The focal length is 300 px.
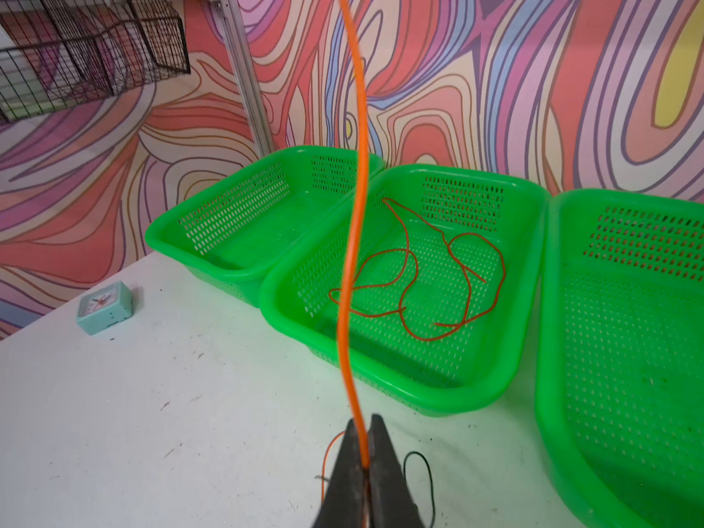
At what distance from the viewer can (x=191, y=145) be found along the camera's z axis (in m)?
0.66

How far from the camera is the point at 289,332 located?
0.28 meters

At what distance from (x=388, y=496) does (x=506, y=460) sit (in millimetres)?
269

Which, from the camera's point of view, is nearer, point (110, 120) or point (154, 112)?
point (110, 120)

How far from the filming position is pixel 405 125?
21.28 inches

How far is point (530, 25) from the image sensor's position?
36.8 centimetres

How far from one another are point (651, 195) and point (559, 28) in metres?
0.22

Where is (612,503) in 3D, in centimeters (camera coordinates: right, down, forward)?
(14.0, 12.0, 15.4)

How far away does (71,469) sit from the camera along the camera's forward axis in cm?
31.2

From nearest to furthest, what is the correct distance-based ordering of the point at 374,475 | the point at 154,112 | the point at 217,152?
the point at 374,475, the point at 154,112, the point at 217,152

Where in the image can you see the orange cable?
(344, 320)

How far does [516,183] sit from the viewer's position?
43.2 cm

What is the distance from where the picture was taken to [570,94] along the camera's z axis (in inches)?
14.83

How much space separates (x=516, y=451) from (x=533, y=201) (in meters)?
0.30

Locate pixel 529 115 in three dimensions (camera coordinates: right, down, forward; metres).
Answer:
(0.255, -0.200, 0.416)

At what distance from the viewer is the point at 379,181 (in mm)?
491

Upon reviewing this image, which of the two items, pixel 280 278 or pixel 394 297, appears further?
pixel 394 297

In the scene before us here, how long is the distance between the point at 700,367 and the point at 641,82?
11.84 inches
